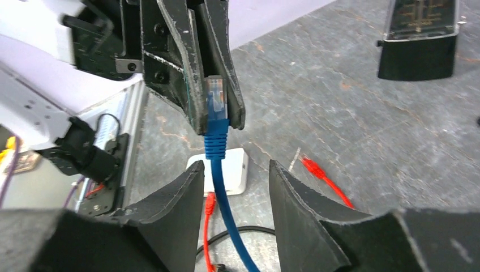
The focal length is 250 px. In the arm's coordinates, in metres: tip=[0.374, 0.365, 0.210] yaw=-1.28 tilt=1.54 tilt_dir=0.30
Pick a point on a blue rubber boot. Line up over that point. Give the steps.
Blue rubber boot: at (215, 139)
Where the gripper would land: (236, 165)
Gap right in the image ≈ 0.001 m
Gap up in the image ≈ -0.001 m
Image right, in the arm's axes = (cos(yaw), sin(yaw)) = (cos(-1.28), sin(-1.28)) = (0.287, -0.958)
Image up, in the arm's axes = (-sin(yaw), cos(yaw)) = (0.958, 0.287)
Move = gap right * image right + gap up * image up = 0.001 * (0.287, -0.958) + (-0.001) * (0.958, 0.287) = (-0.001, -0.001) m
Goal = tip + move = (0.374, 0.365) + (-0.001, -0.001) = (0.373, 0.364) m
Distance to move = sqrt((-0.001)^2 + (-0.001)^2) = 0.001 m
Lined up before moving (within 0.02 m)? 0.001 < 0.02, so yes
